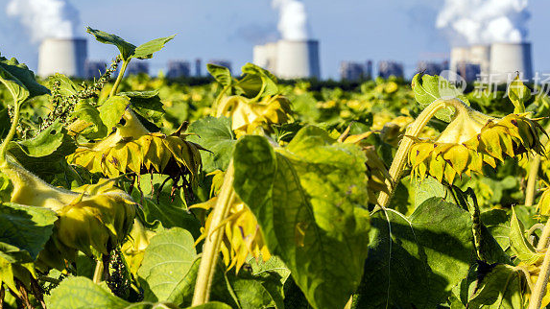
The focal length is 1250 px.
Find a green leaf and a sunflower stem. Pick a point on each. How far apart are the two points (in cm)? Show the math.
Green leaf: at (310, 211), depth ≈ 157.9 cm
Sunflower stem: at (213, 239), depth ≈ 165.7 cm
Offset in the image plane ≈ 13.4 cm
Depth offset = 165.7 − 157.9 = 7.8 cm
Total distance = √(offset in the image plane² + depth offset²) = √(13.4² + 7.8²) = 15.5 cm
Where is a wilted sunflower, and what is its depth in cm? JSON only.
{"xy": [474, 144], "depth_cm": 209.1}
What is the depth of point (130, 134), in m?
2.29
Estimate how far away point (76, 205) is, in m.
1.81
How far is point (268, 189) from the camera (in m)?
1.56
